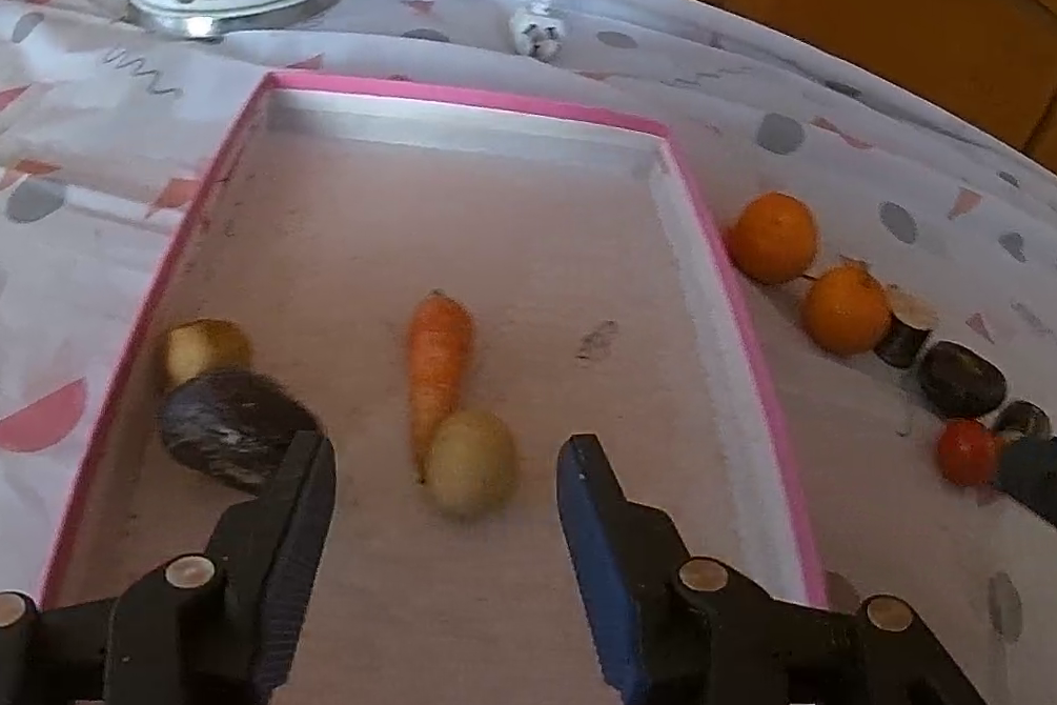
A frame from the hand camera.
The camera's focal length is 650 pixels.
Reading the image line by line, starting at the top like a page of text, which of the carrot at (439, 335) or the pale round fruit at (474, 454) comes earlier?
The carrot.
Which is safer from a crop that removes the bottom part of the photo, the pale round fruit at (474, 454) or the carrot at (439, 335)?
The carrot.
